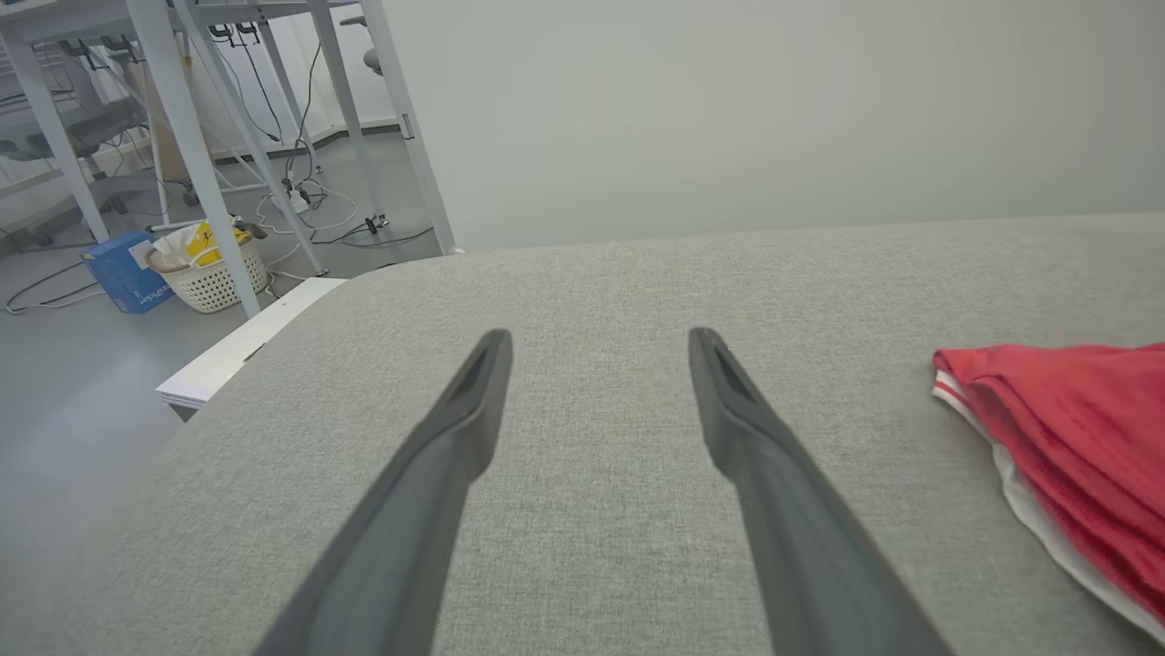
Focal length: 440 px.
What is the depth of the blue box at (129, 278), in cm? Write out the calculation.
True span ≈ 23.6 cm
Edge pixels: (112, 238), (145, 313)
Span in the image = √((145 - 112)² + (313 - 238)²) = 82 px
Depth = focal length · true span / span in the image = 440 · 23.6 / 82 = 126.6 cm
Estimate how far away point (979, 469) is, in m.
0.188
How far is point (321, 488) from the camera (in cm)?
23.3
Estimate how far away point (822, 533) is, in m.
0.060
